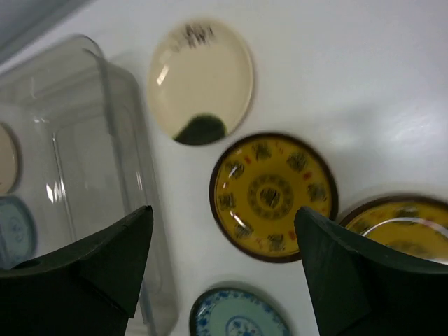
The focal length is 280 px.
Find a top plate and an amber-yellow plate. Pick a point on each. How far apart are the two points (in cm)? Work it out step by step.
Top plate: at (201, 73), depth ≈ 35.1 cm
Amber-yellow plate: at (269, 174), depth ≈ 32.1 cm
Difference across the image ≈ 15.3 cm
Depth difference = 35.1 - 32.1 = 3.0 cm
Total distance = sqrt(difference across the image^2 + depth difference^2) = sqrt(15.3^2 + 3.0^2) = 15.6 cm
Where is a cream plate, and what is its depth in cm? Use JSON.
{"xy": [8, 153], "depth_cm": 55.6}
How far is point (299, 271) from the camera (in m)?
0.32
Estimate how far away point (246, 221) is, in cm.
34.0
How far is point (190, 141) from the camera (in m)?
0.36
